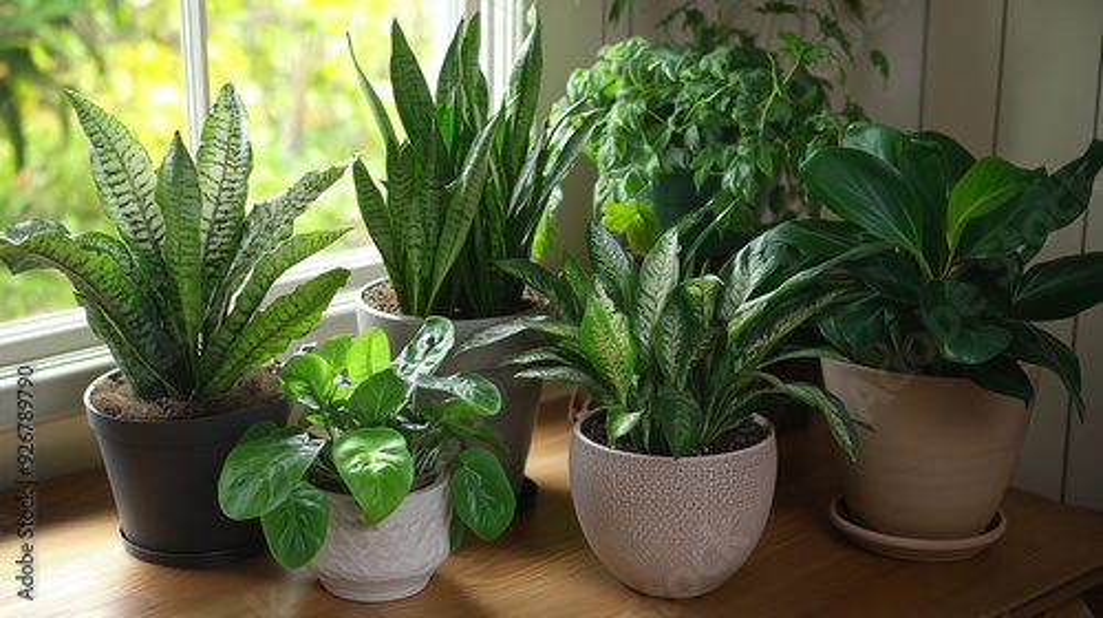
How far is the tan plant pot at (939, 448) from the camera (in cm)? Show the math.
Opposite edges: (844, 405), (1032, 406)
Actual span ≈ 19.9 cm
Span in the image = √((1032 - 844)² + (406 - 405)²) = 188 px
Focal length ≈ 1150 px
Distance = focal length · actual span / span in the image = 1150 · 19.9 / 188 = 121.7 cm
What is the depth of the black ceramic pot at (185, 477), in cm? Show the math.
Opposite edges: (83, 404), (292, 404)
Actual span ≈ 21.2 cm
Span in the image = 292 - 83 = 209 px
Distance = focal length · actual span / span in the image = 1150 · 21.2 / 209 = 116.7 cm
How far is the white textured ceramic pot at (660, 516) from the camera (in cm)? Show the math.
Opposite edges: (570, 493), (774, 493)
Actual span ≈ 19.8 cm
Span in the image = 774 - 570 = 204 px
Distance = focal length · actual span / span in the image = 1150 · 19.8 / 204 = 111.6 cm
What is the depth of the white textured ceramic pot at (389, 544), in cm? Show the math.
Opposite edges: (317, 553), (450, 553)
Actual span ≈ 12.9 cm
Span in the image = 450 - 317 = 133 px
Distance = focal length · actual span / span in the image = 1150 · 12.9 / 133 = 111.5 cm
